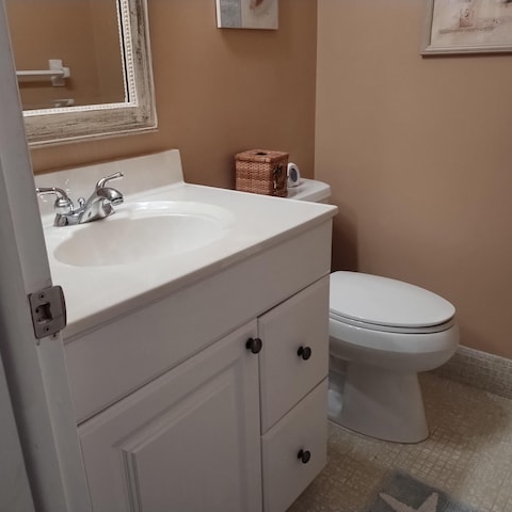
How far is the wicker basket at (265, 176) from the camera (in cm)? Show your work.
Opposite edges: (234, 173), (287, 173)
Real size ≈ 15.9 cm
Size in pixels = 287 - 234 = 53 px
Focal length ≈ 510 px
Distance from the camera = focal length × real size / size in pixels = 510 × 15.9 / 53 = 153.0 cm
